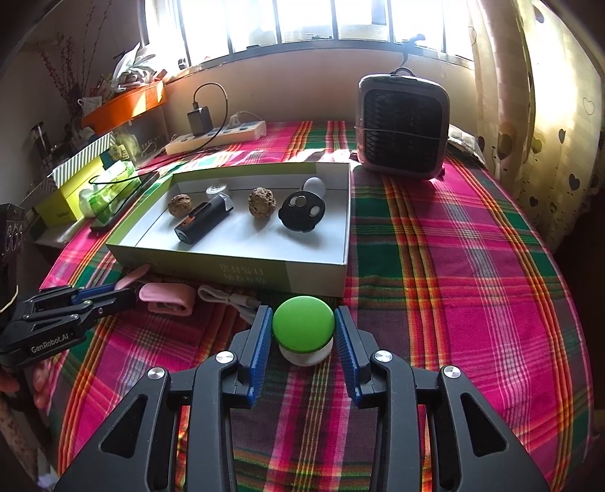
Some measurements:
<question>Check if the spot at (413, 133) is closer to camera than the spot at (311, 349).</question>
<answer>No.</answer>
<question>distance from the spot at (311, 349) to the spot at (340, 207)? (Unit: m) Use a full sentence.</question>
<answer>The estimated distance from the spot at (340, 207) to the spot at (311, 349) is 0.163 m.</answer>
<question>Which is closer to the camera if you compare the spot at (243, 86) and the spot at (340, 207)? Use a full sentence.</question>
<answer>When the spot at (243, 86) and the spot at (340, 207) are compared by distance to the camera, the closer is the spot at (340, 207).</answer>
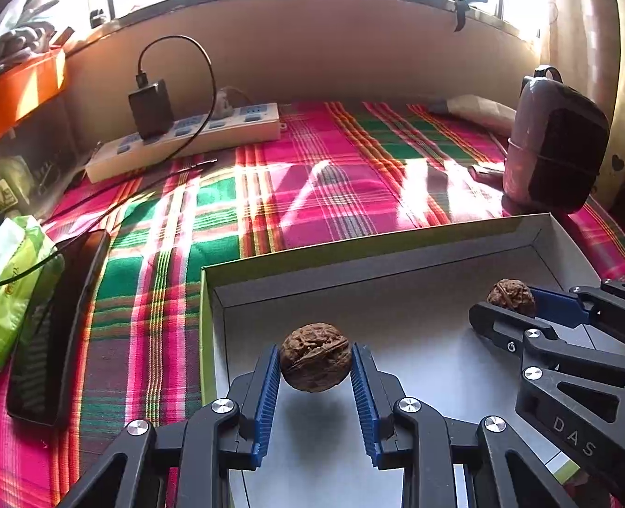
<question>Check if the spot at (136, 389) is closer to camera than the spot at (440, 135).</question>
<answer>Yes.</answer>
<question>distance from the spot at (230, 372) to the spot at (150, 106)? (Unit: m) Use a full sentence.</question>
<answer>The estimated distance from the spot at (150, 106) to the spot at (230, 372) is 0.303 m.</answer>
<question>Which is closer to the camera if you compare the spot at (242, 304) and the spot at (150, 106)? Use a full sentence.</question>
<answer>When the spot at (242, 304) and the spot at (150, 106) are compared by distance to the camera, the closer is the spot at (242, 304).</answer>
